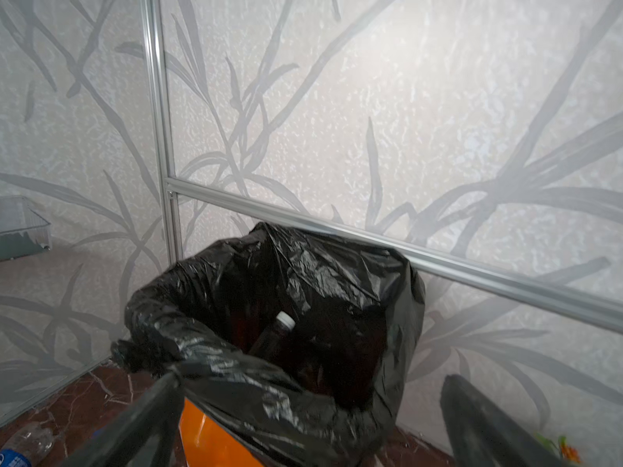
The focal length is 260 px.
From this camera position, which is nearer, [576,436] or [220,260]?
[220,260]

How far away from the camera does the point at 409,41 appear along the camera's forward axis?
409 millimetres

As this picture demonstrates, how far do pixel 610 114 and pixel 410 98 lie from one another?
241mm

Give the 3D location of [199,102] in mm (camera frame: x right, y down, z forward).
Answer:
(-274, -299, 640)

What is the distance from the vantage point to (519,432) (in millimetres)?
64

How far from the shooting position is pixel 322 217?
569 millimetres

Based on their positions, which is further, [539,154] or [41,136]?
[41,136]

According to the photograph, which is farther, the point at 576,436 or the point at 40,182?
the point at 40,182

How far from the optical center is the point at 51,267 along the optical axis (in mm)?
585

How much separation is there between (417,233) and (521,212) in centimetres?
15.1

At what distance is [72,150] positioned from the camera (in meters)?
0.57

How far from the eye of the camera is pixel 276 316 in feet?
1.72

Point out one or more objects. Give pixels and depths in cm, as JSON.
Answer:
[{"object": "white-capped bottle", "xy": [282, 323], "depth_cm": 51.2}]

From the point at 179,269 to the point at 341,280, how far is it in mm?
251

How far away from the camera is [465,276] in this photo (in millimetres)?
438

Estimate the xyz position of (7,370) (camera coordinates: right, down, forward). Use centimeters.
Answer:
(-65.7, 27.7, 55.6)

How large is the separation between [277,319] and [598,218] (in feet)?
1.68

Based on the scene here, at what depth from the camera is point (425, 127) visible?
431 mm
